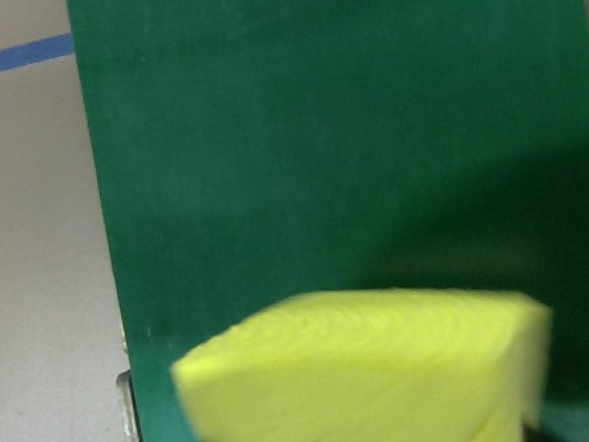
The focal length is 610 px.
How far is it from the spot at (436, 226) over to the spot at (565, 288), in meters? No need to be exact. About 0.04 m
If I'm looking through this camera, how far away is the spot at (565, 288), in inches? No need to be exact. About 6 in
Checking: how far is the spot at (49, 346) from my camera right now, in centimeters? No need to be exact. About 30 cm
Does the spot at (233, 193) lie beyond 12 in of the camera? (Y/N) N
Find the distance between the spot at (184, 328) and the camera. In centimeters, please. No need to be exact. About 19 cm
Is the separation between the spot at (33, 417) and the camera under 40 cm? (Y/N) Y
